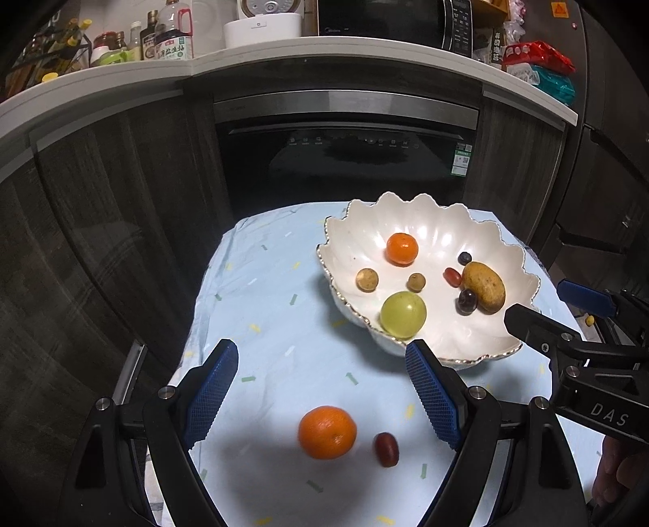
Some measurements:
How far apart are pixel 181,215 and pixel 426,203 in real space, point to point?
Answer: 45.0 centimetres
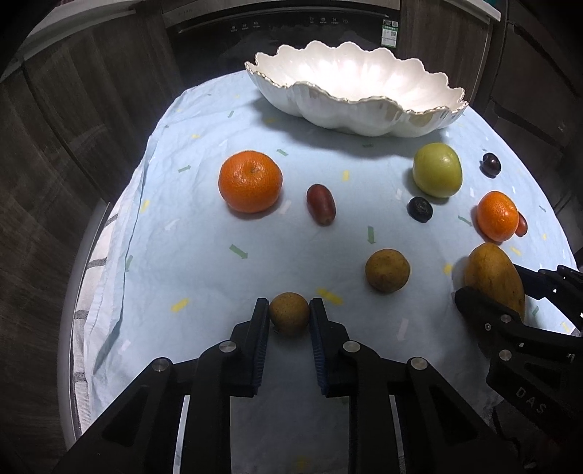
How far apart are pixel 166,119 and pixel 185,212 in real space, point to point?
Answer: 20.7 centimetres
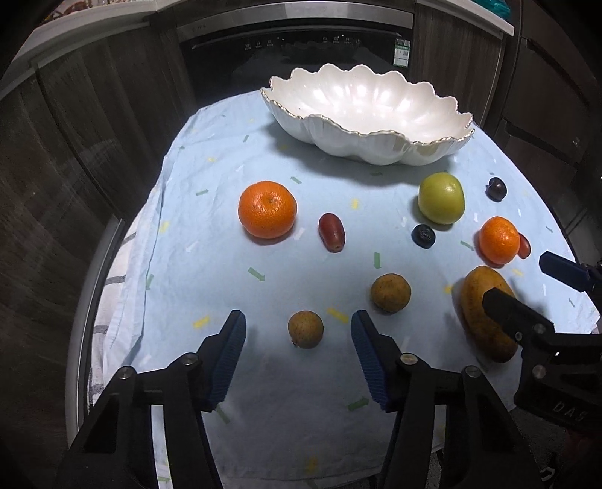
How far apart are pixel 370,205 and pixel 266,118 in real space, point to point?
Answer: 23.2 centimetres
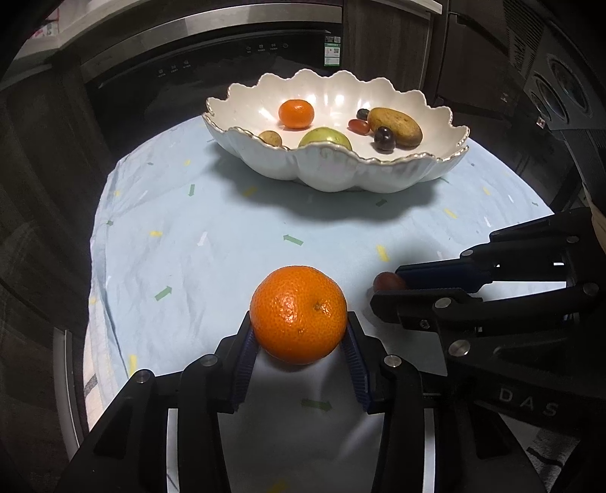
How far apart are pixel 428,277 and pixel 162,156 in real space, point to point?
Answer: 32.4 centimetres
